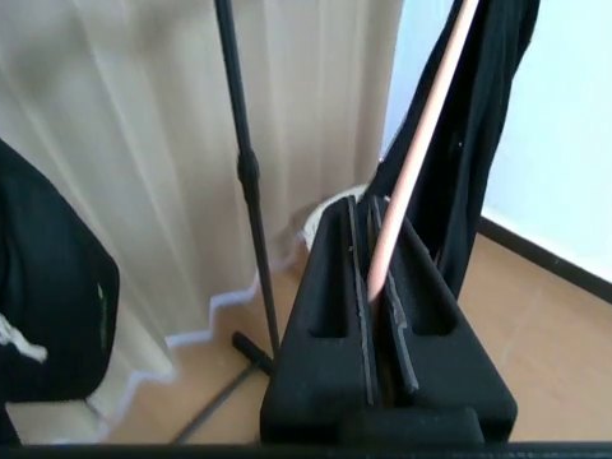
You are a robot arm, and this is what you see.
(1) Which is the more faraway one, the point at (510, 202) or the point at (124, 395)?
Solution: the point at (510, 202)
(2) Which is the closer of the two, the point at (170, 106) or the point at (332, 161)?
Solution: the point at (170, 106)
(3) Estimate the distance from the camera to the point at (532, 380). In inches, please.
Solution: 48.5 in
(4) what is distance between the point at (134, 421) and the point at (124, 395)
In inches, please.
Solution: 3.4 in
